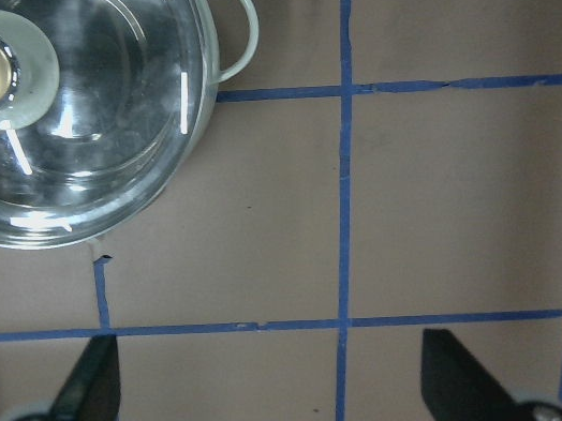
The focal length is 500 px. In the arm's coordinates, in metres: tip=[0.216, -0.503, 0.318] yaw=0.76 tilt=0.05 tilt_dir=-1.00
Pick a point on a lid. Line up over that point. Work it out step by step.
Lid: pixel (45, 77)
Where the gripper would land: (245, 172)
Error right in the picture: about -0.117 m
Error up in the picture: about 0.089 m
Picture right, in the arm's axes = (cos(yaw), sin(yaw)) = (cos(0.76), sin(0.76)) = (0.725, 0.689)
Picture up, in the arm's axes = (-sin(yaw), cos(yaw)) = (-0.689, 0.725)
Move = error right * picture right + error up * picture up = -0.117 * (0.725, 0.689) + 0.089 * (-0.689, 0.725) = (-0.146, -0.016) m
New position = tip + move = (0.216, -0.503) + (-0.146, -0.016) = (0.070, -0.519) m
Distance to move = sqrt((-0.146)^2 + (-0.016)^2) = 0.147 m
Lined up before moving (within 0.02 m)? 0.147 >= 0.02, so no
